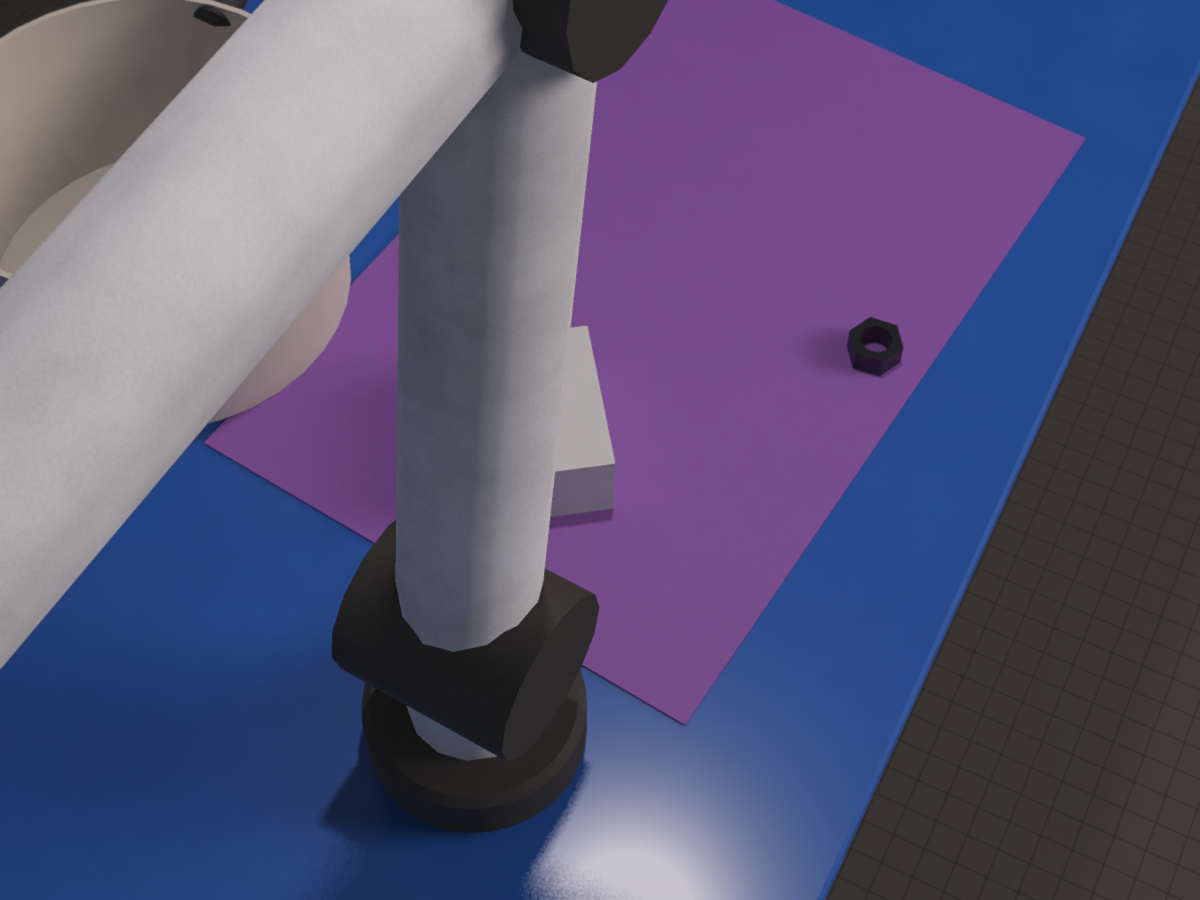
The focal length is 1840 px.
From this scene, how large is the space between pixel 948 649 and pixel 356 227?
1.55 meters

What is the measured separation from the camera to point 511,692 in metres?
0.73

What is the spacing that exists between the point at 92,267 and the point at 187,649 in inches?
18.47

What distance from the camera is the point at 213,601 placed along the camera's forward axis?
2.927 ft

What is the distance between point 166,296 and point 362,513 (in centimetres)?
48.7

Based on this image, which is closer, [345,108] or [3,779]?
[345,108]

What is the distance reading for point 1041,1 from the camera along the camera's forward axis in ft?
3.71

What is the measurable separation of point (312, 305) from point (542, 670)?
0.926ft

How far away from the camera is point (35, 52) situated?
3.144 ft

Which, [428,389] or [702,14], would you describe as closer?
[428,389]

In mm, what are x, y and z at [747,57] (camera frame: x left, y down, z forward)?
(-88, -234, 1099)

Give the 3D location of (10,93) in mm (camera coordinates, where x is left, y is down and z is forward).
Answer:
(307, -186, 962)

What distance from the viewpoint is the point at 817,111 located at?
1.07 metres

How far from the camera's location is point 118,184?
1.472 feet

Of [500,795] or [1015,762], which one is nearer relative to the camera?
[500,795]

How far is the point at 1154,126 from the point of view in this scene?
1073mm

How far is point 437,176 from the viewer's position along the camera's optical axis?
21.94 inches

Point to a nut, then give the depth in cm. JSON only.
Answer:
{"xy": [878, 335], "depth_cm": 97.6}
